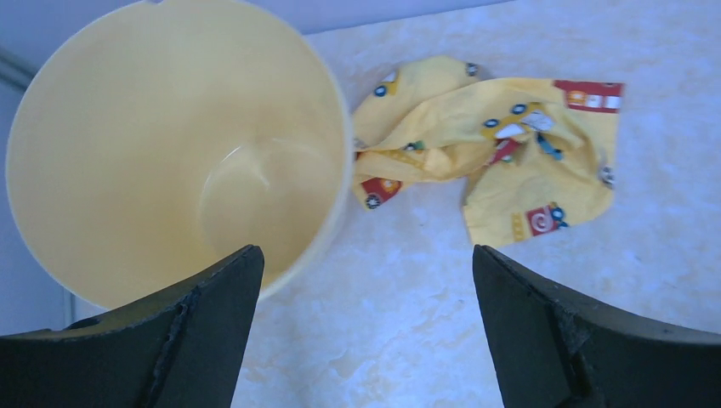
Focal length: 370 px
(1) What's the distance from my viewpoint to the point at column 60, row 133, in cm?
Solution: The camera is 26.4 cm from the point at column 60, row 133.
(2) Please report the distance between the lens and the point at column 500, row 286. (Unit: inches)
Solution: 4.6 in, roughly.
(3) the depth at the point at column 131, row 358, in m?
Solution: The point at column 131, row 358 sits about 0.067 m away.
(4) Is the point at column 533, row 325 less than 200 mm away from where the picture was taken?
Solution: yes
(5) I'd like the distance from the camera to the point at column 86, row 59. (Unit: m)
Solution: Its depth is about 0.268 m.
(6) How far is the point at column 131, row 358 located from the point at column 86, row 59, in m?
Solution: It comes to 0.293 m.
